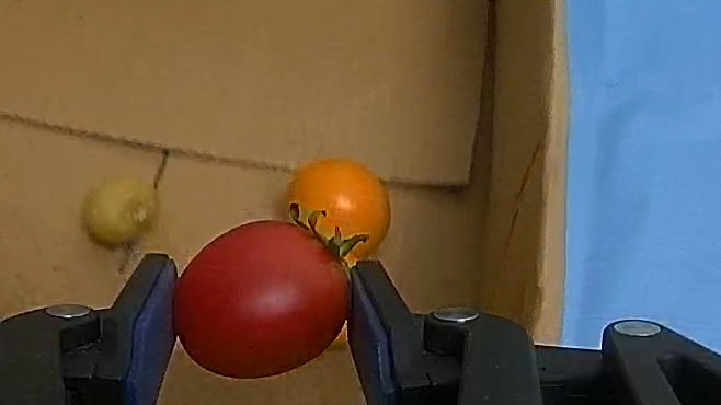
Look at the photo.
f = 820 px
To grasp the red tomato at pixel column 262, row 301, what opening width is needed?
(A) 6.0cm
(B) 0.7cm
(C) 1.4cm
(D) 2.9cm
(D)
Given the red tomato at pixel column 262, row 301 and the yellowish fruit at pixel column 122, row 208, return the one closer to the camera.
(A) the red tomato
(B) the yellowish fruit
(A)
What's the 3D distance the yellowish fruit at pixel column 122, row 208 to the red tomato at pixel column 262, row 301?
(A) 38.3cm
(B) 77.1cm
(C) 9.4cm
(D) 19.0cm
(D)
